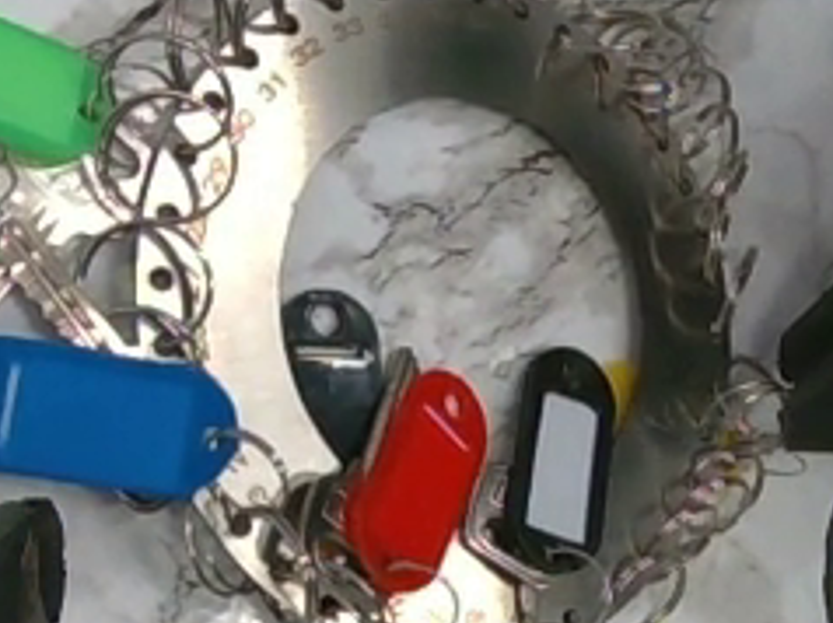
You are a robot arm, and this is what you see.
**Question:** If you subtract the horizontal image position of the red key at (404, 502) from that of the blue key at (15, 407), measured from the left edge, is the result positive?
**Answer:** no

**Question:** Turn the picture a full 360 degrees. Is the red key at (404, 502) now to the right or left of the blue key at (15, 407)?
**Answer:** right

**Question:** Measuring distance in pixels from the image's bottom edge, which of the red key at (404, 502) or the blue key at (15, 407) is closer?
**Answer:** the red key

